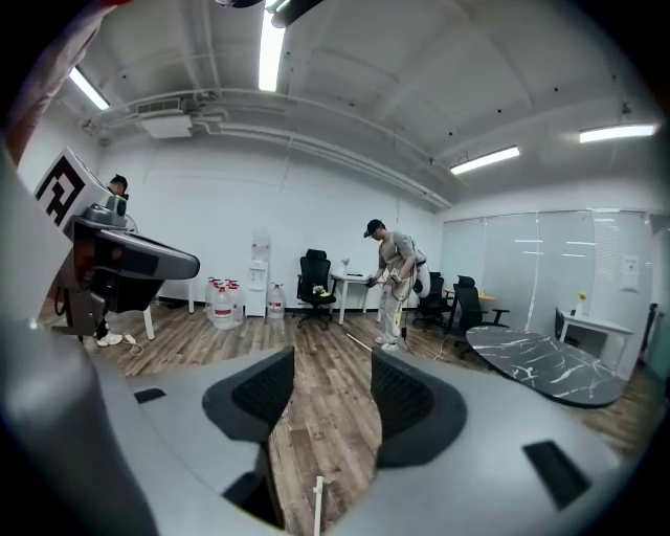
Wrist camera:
Question: Please report the distance between the lens and the spot at pixel x=295, y=213.
Answer: 2.41 meters

Question: how far the spot at pixel x=226, y=182 from the spot at pixel x=295, y=213
Answer: 1.21 meters

Question: Distance of the spot at pixel x=195, y=338 from the lens?
Answer: 1.25 meters

Question: please estimate depth for the spot at pixel x=343, y=250
Answer: 2.77 meters

